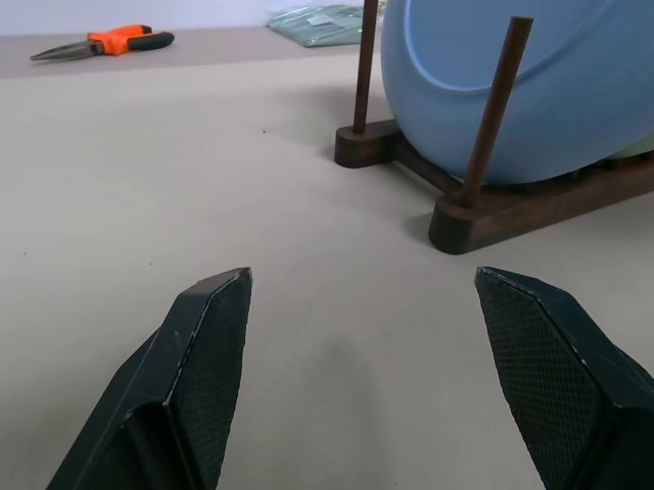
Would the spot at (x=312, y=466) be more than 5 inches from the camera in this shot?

No

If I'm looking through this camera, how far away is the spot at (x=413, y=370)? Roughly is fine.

Roughly 0.13 meters from the viewpoint.

